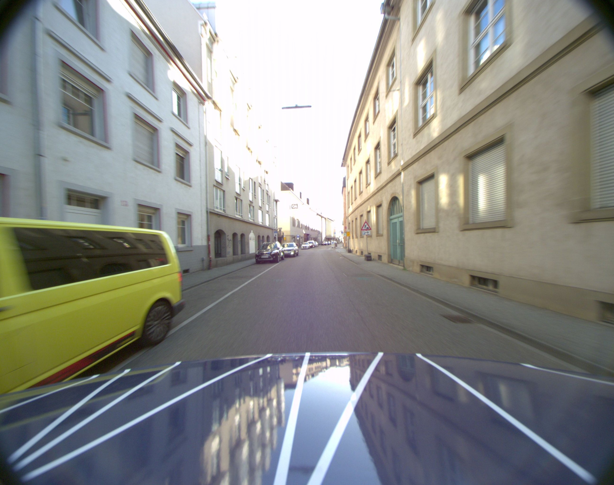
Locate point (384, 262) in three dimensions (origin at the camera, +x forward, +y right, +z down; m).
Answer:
(14.02, 4.97, 1.17)

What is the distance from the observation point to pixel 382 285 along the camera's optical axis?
8324mm

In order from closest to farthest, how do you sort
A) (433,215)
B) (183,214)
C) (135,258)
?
(135,258)
(433,215)
(183,214)

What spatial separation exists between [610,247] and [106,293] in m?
7.27

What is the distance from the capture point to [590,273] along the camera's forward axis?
142 inches

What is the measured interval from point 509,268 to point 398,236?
709 cm

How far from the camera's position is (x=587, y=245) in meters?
3.64

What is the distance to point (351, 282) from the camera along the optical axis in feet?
29.1

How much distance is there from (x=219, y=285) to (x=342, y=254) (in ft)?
56.4

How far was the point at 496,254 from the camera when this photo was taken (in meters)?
5.40

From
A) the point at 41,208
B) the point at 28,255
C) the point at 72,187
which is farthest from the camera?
the point at 72,187

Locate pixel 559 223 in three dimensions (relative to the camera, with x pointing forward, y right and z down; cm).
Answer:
(404, 471, -40)

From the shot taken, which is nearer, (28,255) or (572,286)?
(28,255)

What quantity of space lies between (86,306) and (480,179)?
8.57 m

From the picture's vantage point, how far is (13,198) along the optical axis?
14.3 ft

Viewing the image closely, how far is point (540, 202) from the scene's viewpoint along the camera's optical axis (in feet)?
14.3

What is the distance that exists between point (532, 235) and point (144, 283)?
24.1 ft

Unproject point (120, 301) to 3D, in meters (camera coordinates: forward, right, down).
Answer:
(2.85, -2.48, 0.74)

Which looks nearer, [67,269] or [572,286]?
[67,269]

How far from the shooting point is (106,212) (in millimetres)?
6349

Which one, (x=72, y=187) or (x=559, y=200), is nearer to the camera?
(x=559, y=200)

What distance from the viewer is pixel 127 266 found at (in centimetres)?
312

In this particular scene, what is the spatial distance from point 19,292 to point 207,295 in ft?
18.5
